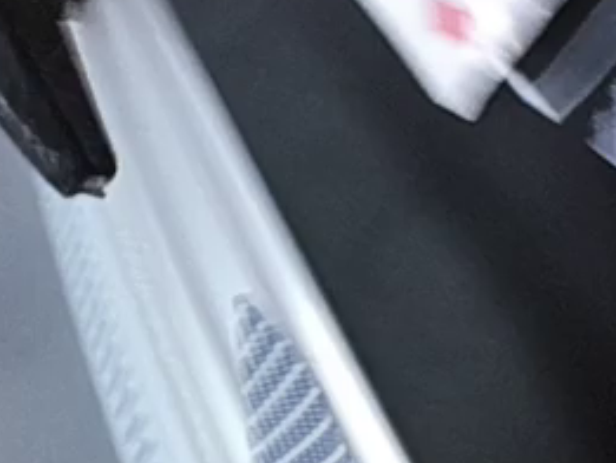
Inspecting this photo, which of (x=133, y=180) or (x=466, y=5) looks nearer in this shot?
(x=466, y=5)

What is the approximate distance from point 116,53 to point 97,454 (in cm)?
16.7

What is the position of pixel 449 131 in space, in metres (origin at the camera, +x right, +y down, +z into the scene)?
(0.031, -0.023, 0.177)

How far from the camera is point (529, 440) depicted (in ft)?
0.502

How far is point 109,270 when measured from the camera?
31.7cm

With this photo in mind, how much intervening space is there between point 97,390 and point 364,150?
178mm

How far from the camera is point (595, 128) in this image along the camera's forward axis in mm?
146

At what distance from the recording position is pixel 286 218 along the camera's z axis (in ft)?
0.737

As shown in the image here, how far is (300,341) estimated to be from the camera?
21.6 centimetres

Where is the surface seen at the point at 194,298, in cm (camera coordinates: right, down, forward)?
(-3.7, 2.2, 26.2)

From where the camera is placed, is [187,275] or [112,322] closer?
[187,275]

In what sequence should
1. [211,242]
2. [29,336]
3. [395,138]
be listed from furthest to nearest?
[29,336], [211,242], [395,138]

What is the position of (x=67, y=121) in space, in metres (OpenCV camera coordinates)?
(-0.029, -0.014, 0.095)

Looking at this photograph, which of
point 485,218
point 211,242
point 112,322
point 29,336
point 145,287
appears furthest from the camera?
point 29,336

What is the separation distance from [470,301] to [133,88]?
19.3 centimetres

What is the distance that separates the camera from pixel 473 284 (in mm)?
169

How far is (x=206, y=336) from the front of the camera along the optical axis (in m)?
0.254

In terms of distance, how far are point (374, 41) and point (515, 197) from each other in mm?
62

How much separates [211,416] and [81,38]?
0.684 feet

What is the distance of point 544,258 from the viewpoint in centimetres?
15.5

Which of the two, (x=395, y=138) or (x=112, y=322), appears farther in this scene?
(x=112, y=322)

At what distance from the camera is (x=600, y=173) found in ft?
0.476

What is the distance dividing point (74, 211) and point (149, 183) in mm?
77
